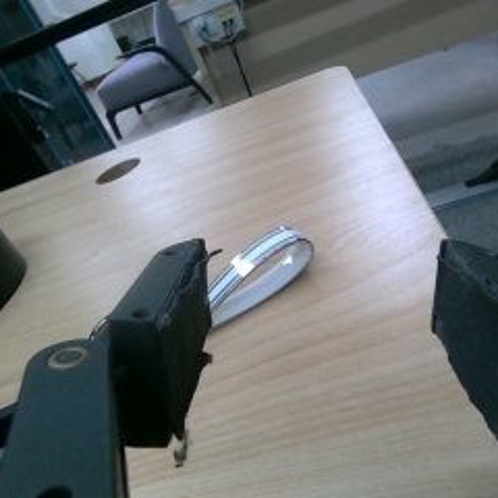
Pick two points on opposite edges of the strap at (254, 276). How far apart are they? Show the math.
Real size ≈ 2.4 cm
Edges: (238, 254), (269, 296)
Apparent size = √((269 - 238)² + (296 - 254)²) = 52 px
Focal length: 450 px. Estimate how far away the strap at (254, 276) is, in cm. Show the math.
Depth = focal length · real size / apparent size = 450 · 2.4 / 52 = 20.8 cm
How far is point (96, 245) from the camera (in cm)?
32.7
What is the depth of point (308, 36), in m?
1.427
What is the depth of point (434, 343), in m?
0.160
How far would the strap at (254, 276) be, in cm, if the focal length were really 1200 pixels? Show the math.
Depth = focal length · real size / apparent size = 1200 · 2.4 / 52 = 55.4 cm
